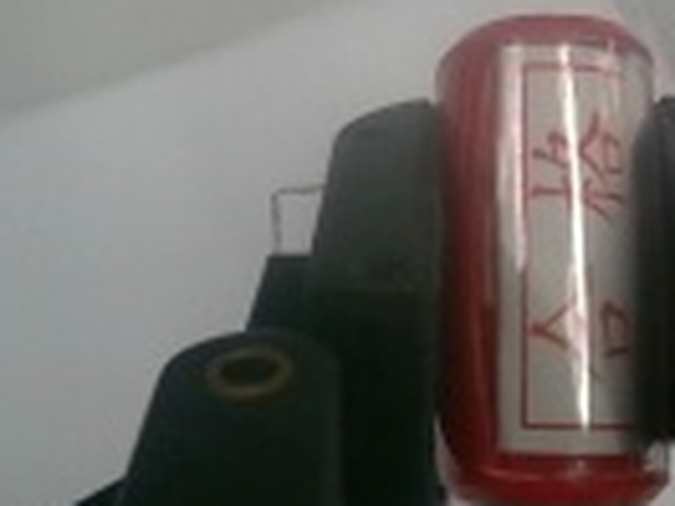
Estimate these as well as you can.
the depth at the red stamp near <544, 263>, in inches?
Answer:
3.7 inches
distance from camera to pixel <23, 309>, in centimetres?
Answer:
18.7 centimetres
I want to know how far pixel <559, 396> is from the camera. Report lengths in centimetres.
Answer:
9.3 centimetres
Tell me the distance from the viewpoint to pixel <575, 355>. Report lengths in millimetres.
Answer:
94 millimetres
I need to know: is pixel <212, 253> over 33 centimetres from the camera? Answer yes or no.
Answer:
no
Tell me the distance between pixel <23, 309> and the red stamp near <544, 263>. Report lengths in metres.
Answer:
0.115 metres
